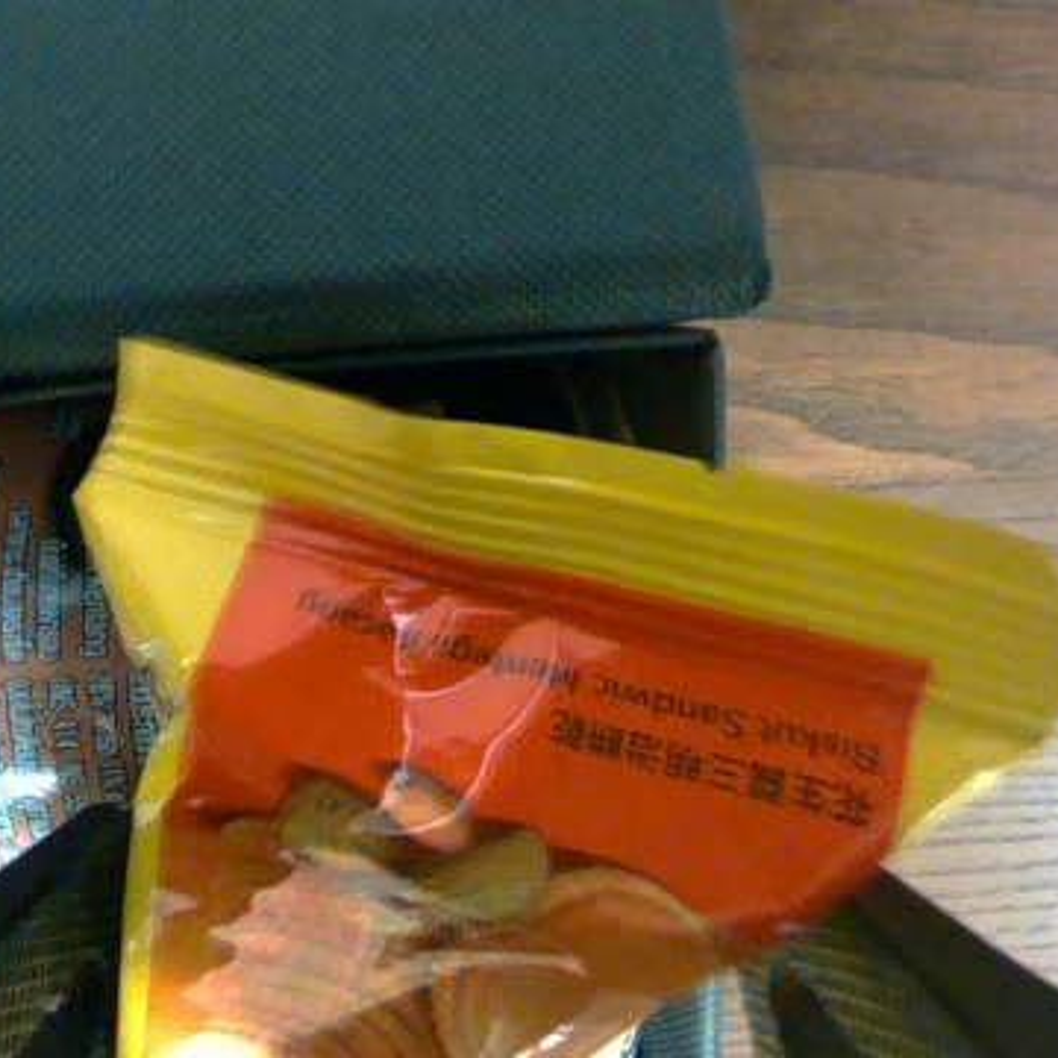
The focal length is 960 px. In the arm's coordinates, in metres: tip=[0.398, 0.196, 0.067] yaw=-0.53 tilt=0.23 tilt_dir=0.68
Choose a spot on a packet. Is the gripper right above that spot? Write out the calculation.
Packet: pixel (586, 680)
Going straight down, the gripper lands at: (421, 874)
Error right in the image ≈ 0.011 m
Error up in the image ≈ 0.029 m
Image right, in the arm's axes = (cos(yaw), sin(yaw)) = (cos(-0.53), sin(-0.53)) = (0.863, -0.506)
Image up, in the arm's axes = (-sin(yaw), cos(yaw)) = (0.506, 0.863)
Move = error right × image right + error up × image up = 0.011 × (0.863, -0.506) + 0.029 × (0.506, 0.863) = (0.024, 0.019) m
Goal = tip + move = (0.398, 0.196) + (0.024, 0.019) = (0.422, 0.215) m
Distance to move = √(0.024² + 0.019²) = 0.031 m
Lined up (within 0.02 m)? 0.031 ≥ 0.02, so no
